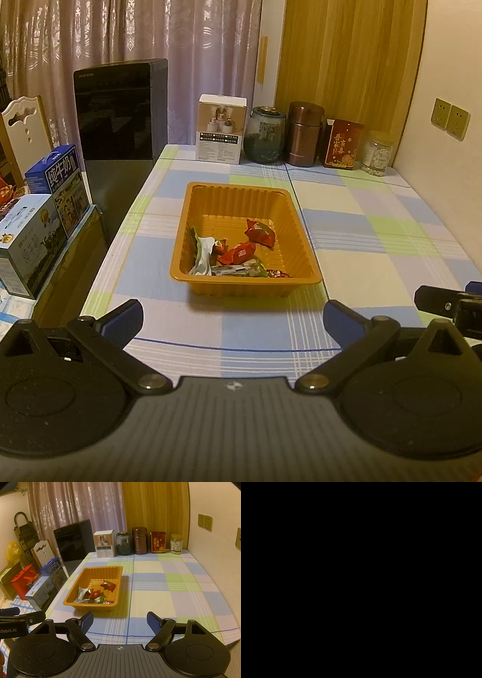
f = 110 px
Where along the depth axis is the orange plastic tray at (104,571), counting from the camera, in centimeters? 58.1 cm
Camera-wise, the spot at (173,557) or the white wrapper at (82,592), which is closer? The white wrapper at (82,592)
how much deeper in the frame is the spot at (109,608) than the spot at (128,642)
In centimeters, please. 8.5 cm
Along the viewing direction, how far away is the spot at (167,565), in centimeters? 64.0 cm
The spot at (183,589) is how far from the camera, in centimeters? 46.4 cm
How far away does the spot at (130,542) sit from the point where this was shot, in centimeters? 76.9 cm
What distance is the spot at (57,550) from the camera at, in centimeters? 187.8 cm
